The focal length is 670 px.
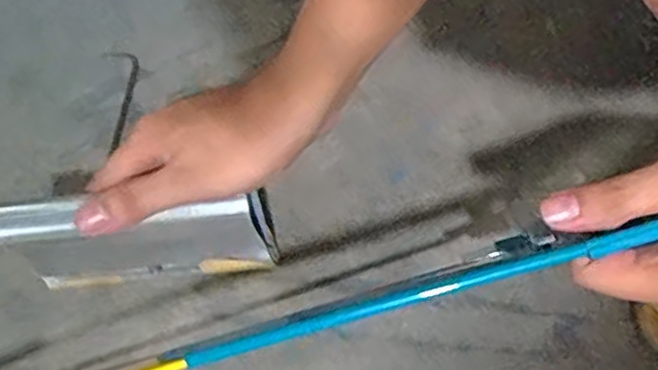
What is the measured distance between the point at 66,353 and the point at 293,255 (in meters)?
0.149

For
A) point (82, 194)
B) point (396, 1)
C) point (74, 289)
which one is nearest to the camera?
point (396, 1)

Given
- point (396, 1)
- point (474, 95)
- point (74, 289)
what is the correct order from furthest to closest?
1. point (474, 95)
2. point (74, 289)
3. point (396, 1)

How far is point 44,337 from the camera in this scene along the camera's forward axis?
1.395 ft

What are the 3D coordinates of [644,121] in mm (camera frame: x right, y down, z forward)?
(214, -43, 447)

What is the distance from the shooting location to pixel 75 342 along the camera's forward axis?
0.420 metres

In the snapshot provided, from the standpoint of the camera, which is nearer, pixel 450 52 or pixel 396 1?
pixel 396 1

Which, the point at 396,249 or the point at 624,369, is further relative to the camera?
the point at 396,249

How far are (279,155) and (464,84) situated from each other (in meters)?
0.197

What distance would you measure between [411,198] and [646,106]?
0.176m

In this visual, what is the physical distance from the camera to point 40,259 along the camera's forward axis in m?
0.405

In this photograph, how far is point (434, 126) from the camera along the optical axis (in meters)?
0.463

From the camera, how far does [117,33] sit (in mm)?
525

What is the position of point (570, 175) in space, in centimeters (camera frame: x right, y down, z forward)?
(16.0, -0.6, 43.8)

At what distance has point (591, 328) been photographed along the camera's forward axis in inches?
15.34

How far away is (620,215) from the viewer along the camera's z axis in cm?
28.4

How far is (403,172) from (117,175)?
7.20 inches

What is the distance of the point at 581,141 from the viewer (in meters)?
0.446

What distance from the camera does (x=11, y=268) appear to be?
440 mm

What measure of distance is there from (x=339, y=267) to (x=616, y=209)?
19.2 cm

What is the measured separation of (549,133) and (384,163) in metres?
0.115

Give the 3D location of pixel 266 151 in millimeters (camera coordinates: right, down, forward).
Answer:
(-31, -16, 333)

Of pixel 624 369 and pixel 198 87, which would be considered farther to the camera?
pixel 198 87
